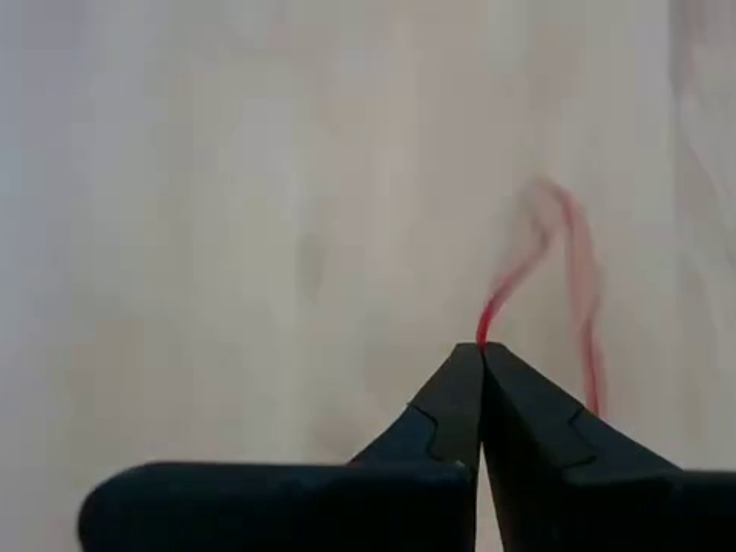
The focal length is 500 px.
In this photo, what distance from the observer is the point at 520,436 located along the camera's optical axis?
6.7 cm

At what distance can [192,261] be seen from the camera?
0.197 meters

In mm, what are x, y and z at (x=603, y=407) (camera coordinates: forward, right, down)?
(168, 83, 47)

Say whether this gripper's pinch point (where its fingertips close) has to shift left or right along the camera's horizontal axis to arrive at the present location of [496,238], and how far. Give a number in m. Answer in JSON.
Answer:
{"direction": "right", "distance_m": 0.025}

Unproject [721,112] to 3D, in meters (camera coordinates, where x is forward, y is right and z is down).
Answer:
(0.165, 0.126, -0.058)

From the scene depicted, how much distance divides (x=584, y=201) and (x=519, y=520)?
135 millimetres

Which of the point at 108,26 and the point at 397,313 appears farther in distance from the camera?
the point at 108,26

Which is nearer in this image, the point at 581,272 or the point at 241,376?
the point at 581,272

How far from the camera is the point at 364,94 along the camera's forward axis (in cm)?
18.8

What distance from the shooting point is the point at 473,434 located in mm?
65

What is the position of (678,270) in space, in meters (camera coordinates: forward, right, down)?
(0.165, 0.110, -0.002)

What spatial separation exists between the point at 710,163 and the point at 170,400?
0.217 m

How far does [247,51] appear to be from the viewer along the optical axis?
197mm

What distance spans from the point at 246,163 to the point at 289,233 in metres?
0.032

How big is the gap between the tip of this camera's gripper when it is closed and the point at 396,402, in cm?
7.8

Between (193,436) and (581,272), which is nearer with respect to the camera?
(581,272)

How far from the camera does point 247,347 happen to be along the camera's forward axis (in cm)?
19.1

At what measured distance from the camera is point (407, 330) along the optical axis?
0.594 ft

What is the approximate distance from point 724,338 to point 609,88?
0.322 feet

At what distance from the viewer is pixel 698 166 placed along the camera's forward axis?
165mm

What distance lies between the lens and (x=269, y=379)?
7.46 inches

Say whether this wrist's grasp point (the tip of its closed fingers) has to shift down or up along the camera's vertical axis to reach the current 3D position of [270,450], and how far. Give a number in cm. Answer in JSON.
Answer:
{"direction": "down", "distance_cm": 4.5}

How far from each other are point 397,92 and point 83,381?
164mm

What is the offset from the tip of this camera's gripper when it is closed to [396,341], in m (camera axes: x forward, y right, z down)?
(0.074, -0.011, 0.004)

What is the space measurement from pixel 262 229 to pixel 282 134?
0.121 ft
